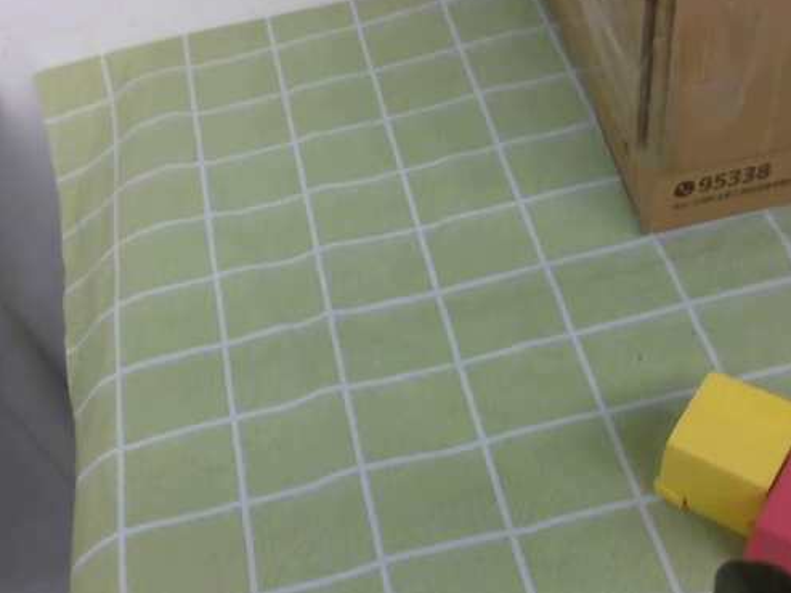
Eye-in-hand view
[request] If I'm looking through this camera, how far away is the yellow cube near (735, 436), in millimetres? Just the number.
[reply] 326
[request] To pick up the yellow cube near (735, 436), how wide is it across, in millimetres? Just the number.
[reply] 35
